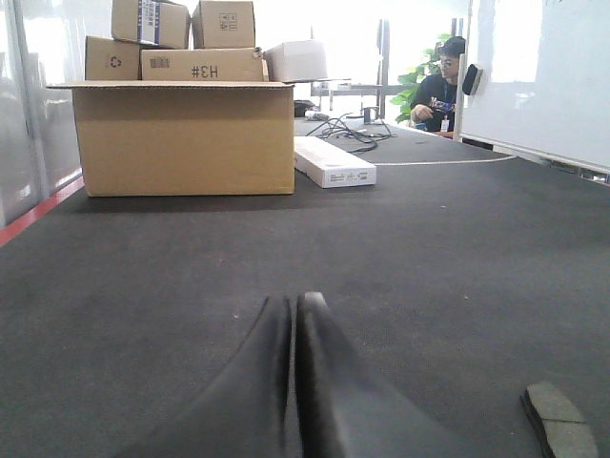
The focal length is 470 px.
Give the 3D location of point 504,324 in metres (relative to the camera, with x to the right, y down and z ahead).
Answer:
(0.228, 0.125, 0.507)

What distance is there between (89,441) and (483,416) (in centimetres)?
30.2

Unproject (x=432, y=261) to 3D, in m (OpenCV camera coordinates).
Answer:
(0.200, 0.077, 0.673)

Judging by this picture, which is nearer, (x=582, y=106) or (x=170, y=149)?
(x=170, y=149)

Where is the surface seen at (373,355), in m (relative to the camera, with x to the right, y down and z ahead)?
(0.077, 0.141, 0.450)

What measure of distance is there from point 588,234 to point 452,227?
21.8 centimetres

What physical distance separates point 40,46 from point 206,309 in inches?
34.29

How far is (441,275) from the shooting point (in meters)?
0.632

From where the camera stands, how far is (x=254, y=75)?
99.1 cm

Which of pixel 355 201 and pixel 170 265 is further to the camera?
pixel 355 201

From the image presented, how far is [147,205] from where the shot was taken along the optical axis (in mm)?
971

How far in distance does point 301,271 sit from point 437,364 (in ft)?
0.806

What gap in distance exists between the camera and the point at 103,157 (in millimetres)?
994

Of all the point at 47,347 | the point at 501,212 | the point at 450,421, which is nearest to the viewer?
the point at 450,421

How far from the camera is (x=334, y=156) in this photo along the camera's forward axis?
1.256 metres

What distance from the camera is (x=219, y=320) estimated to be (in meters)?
0.517

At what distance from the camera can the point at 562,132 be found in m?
1.330

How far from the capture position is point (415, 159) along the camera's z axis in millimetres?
1483

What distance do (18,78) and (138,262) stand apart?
23.20 inches

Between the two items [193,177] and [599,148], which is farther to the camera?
[599,148]

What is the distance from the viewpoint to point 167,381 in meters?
0.416

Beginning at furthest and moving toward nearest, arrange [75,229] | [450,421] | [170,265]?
[75,229] → [170,265] → [450,421]

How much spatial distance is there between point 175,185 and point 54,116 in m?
0.374
